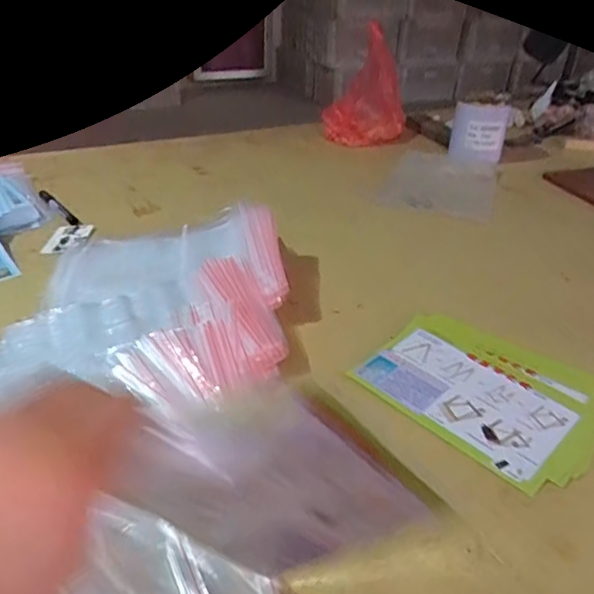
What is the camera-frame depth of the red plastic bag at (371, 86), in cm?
122.1
